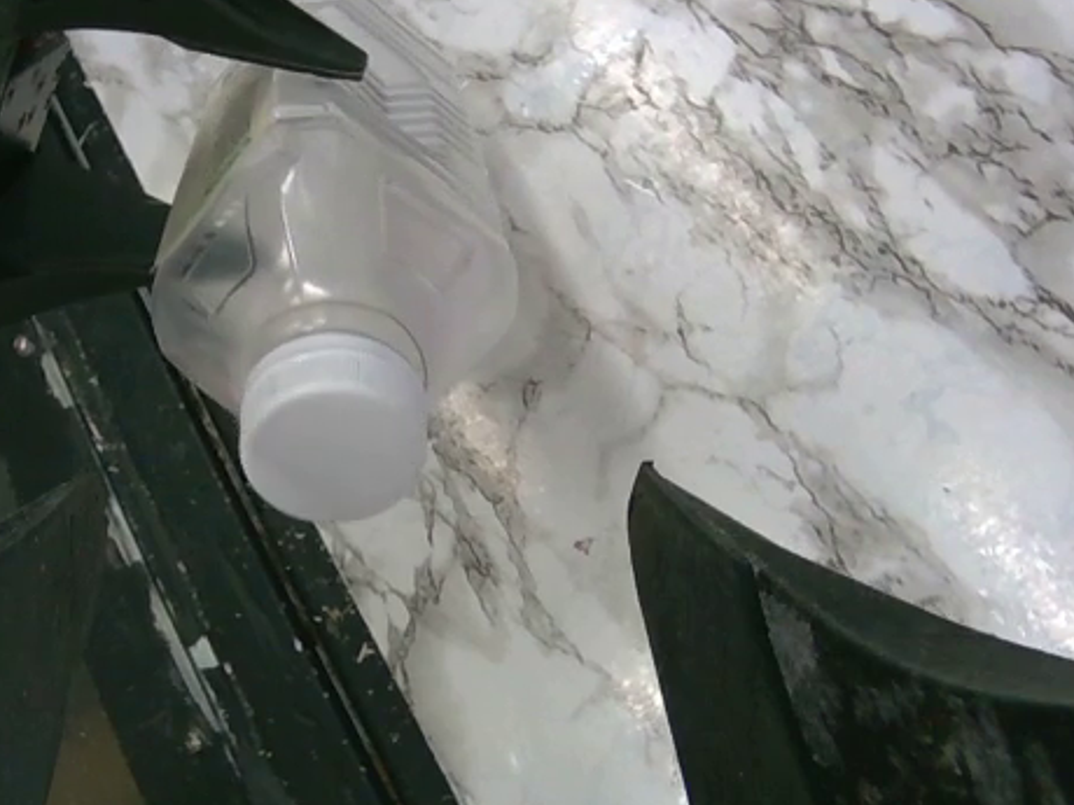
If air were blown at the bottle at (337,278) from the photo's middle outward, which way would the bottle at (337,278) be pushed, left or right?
Left

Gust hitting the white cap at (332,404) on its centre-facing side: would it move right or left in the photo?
Left

